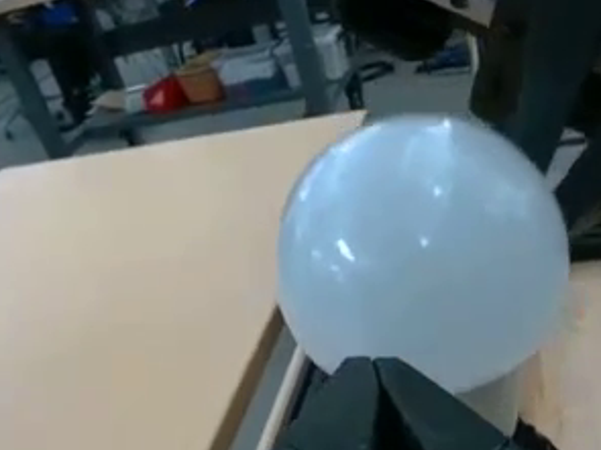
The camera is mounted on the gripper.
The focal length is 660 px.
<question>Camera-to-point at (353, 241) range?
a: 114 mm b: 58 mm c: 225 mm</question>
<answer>a</answer>
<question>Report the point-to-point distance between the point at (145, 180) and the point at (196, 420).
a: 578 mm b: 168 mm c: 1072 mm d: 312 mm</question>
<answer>a</answer>
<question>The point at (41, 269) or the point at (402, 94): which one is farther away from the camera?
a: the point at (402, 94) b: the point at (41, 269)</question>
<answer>a</answer>
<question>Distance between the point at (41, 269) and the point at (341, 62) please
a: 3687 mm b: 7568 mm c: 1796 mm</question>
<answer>c</answer>
